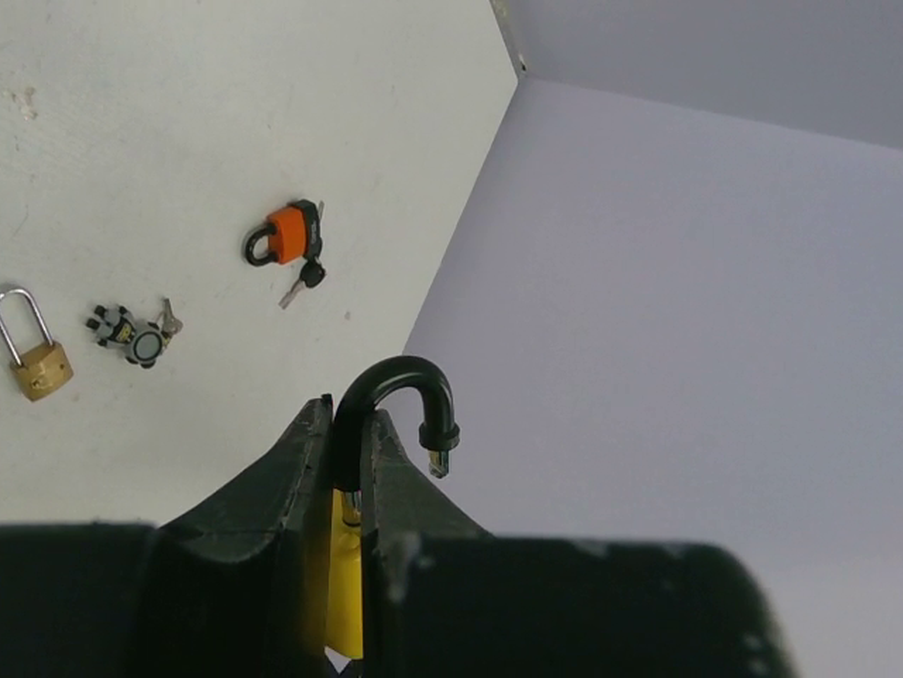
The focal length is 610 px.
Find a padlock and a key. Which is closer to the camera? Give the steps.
Padlock: at (38, 367), depth ≈ 35.9 cm
Key: at (313, 271), depth ≈ 56.4 cm
Comparison: 35.9 < 56.4
Answer: padlock
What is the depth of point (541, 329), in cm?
81.2
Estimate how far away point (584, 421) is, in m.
0.775
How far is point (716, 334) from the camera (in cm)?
73.1
